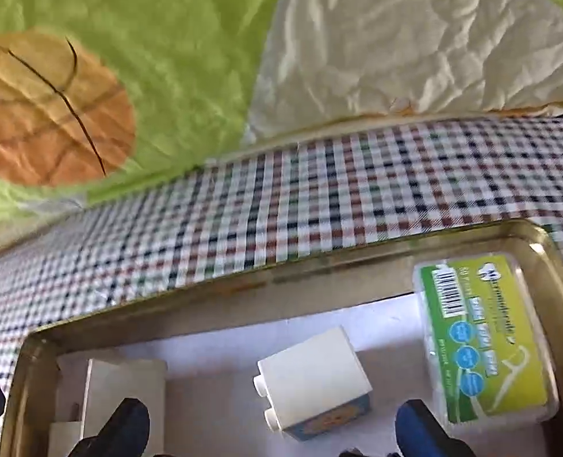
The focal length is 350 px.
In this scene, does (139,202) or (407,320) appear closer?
(407,320)

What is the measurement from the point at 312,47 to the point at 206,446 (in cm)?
24.3

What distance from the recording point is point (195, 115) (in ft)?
0.789

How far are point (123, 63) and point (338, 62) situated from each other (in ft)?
0.463

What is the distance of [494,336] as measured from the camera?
0.117 metres

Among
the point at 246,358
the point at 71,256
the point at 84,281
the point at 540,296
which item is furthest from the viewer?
the point at 71,256

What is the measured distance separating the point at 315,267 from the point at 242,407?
0.250ft

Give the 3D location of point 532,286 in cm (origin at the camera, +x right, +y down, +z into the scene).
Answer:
(12.1, 2.0, 13.7)

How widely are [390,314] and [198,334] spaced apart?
10.2cm

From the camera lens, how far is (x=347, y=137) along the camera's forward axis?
279mm

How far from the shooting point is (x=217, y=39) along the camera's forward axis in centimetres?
20.3

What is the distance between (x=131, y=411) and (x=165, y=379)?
0.089 metres

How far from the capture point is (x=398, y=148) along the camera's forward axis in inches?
10.03

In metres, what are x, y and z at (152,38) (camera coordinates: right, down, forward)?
(-0.079, -0.127, 0.194)

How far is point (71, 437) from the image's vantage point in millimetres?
138

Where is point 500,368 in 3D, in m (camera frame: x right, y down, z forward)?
(0.084, 0.048, 0.108)

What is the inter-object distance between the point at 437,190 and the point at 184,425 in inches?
8.21

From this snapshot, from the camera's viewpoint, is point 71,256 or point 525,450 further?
point 71,256

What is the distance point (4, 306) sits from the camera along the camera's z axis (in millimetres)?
281

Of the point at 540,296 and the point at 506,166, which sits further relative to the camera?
the point at 506,166

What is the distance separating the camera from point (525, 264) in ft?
0.450

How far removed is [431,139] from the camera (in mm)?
251

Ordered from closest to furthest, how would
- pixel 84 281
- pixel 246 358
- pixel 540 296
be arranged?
pixel 540 296 < pixel 246 358 < pixel 84 281
